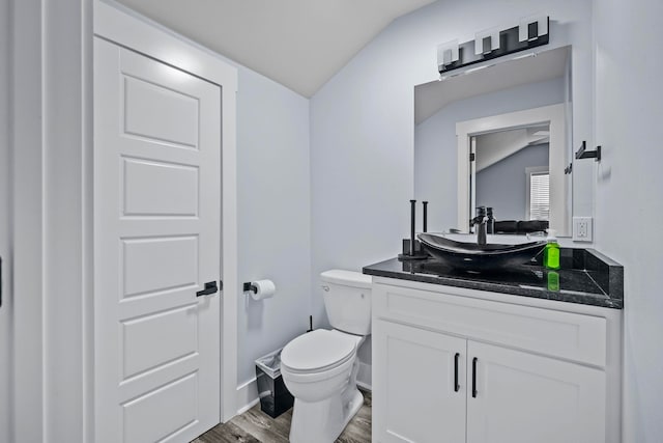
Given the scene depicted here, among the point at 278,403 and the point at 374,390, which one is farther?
the point at 278,403

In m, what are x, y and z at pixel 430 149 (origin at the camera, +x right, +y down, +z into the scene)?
(0.61, -0.44, 1.92)

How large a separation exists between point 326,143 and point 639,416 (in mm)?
2043

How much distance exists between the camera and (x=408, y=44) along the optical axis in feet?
6.42

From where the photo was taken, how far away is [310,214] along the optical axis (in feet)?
7.99

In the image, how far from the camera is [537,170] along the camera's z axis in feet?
5.41

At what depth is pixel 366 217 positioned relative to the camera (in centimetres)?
215

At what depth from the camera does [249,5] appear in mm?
1631

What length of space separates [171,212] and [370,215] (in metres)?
1.20

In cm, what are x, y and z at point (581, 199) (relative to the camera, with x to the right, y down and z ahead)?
(119, -10, 150)

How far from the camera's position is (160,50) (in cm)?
149

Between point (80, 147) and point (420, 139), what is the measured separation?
177cm

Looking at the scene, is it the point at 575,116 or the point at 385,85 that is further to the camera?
the point at 385,85

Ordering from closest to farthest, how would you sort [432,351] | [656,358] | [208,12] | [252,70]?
[656,358] < [432,351] < [208,12] < [252,70]

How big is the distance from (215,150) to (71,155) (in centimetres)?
132

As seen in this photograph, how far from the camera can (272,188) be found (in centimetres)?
212

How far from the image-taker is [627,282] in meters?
0.90

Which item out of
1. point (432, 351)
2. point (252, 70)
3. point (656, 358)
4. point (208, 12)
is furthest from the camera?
point (252, 70)

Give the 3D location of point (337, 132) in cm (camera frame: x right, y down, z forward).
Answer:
(4, -64, 227)

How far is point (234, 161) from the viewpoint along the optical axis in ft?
6.02

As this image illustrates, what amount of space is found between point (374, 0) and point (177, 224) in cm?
170

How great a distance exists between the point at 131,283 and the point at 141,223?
273 millimetres

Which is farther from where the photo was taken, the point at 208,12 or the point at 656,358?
the point at 208,12
